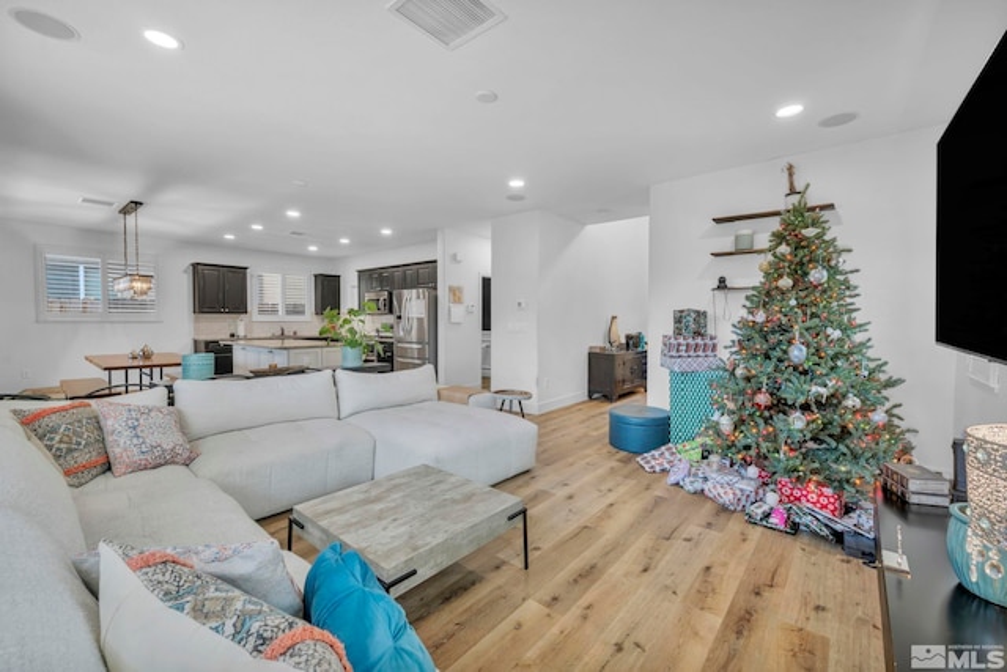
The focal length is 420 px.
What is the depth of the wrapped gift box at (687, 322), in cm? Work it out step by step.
Endpoints: (672, 322), (707, 322)
Physical size ~ 33.8 cm
Size in pixels = 707 - 672 = 35 px
Depth = focal length * physical size / size in pixels = 420 * 33.8 / 35 = 405.6 cm
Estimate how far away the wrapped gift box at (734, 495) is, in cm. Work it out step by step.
Endpoints: (703, 492), (756, 496)
Physical size ~ 36.1 cm
Size in pixels = sqrt((756 - 703)**2 + (496 - 492)**2) = 53 px
Depth = focal length * physical size / size in pixels = 420 * 36.1 / 53 = 286.1 cm
